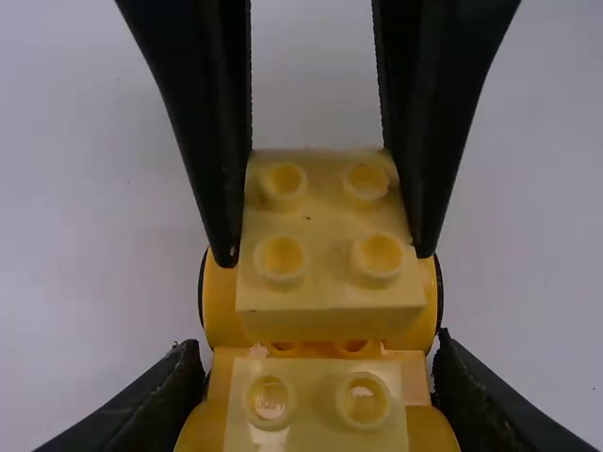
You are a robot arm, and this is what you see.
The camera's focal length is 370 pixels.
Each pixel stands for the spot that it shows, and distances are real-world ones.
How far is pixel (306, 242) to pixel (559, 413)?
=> Approximately 0.088 meters.
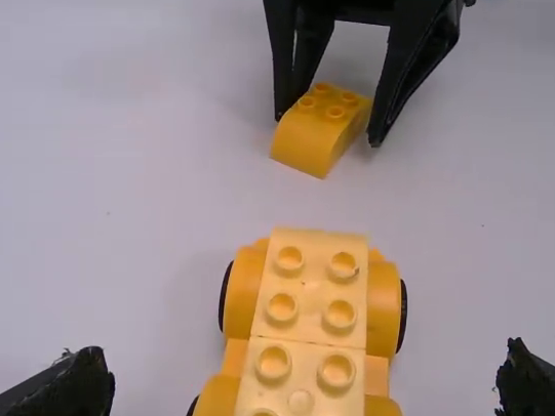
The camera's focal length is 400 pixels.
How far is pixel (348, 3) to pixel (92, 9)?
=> Approximately 0.222 meters.
